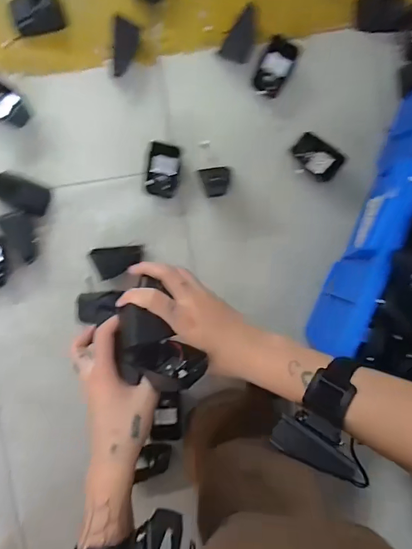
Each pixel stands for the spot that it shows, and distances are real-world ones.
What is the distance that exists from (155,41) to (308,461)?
527mm

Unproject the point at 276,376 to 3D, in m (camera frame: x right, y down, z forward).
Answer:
(0.063, 0.091, 0.345)

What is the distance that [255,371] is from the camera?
0.353 meters

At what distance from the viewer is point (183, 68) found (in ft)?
1.676

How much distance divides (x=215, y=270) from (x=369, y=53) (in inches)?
13.98

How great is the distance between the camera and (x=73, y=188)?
0.514 m

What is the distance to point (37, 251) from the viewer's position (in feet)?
1.704

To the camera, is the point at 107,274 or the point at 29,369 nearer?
the point at 107,274

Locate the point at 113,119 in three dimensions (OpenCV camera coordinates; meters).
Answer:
(-0.123, -0.207, 0.513)

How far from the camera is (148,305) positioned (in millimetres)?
356

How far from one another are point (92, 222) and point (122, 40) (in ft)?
0.766

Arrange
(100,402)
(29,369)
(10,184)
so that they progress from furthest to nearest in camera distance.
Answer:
(29,369) > (10,184) > (100,402)

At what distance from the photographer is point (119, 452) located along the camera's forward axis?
0.355 metres

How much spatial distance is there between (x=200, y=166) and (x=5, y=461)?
49.0 cm

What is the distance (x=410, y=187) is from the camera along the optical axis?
1.291ft

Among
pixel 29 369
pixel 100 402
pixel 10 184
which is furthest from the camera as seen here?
pixel 29 369

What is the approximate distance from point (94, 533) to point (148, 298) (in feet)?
0.670

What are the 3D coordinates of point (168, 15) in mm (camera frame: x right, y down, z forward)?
(-50, -347, 511)

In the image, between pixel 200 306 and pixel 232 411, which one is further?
pixel 232 411

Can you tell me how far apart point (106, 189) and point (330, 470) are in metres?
0.409

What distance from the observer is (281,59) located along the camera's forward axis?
492 millimetres

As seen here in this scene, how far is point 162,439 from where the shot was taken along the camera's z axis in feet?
1.696

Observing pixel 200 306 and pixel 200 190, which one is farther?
pixel 200 190
